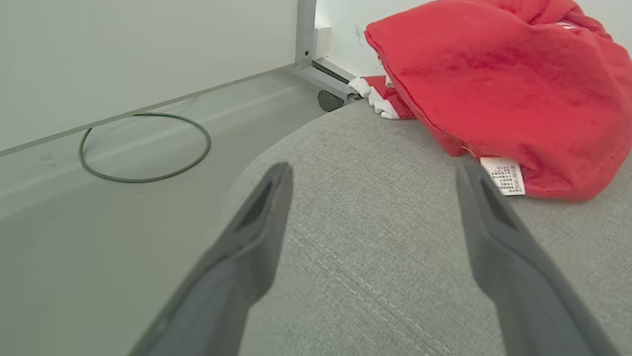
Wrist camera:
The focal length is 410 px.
depth to the spot at pixel (464, 6): 0.31 m.
greater camera distance (the spot at pixel (505, 97), the spot at pixel (263, 93)): The spot at pixel (263, 93).
proximity winner the spot at pixel (262, 138) vs the spot at pixel (135, 200): The spot at pixel (135, 200).
